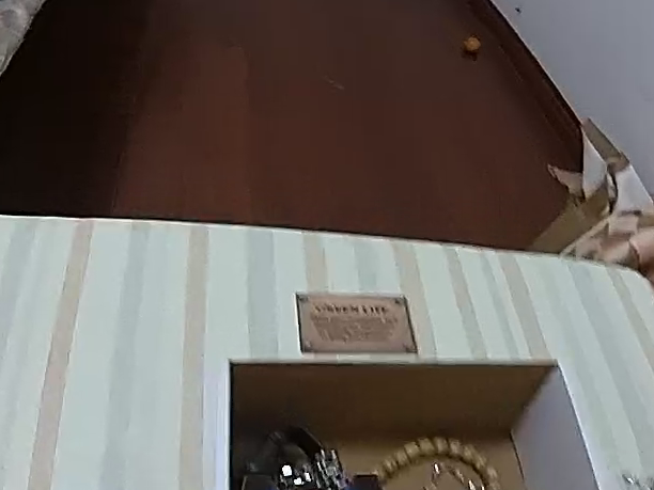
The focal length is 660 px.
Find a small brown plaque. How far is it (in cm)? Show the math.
Position in the image: (340, 323)
Endpoints: (299, 323), (411, 323)
Size in pixels = 411 − 299 = 112 px
True size ≈ 7.4 cm
Depth = focal length × true size ÷ size in pixels = 660 × 7.4 ÷ 112 = 43.6 cm
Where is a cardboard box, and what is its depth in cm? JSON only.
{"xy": [363, 410], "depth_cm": 34.2}
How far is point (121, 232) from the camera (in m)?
0.45
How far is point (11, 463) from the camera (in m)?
0.33
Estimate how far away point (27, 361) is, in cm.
37.2
